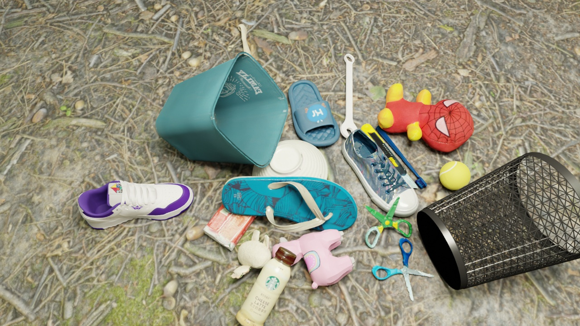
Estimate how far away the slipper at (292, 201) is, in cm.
87.2
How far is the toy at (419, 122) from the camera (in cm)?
98.7
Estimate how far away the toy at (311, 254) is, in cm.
85.5
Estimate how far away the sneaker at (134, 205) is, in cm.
90.9
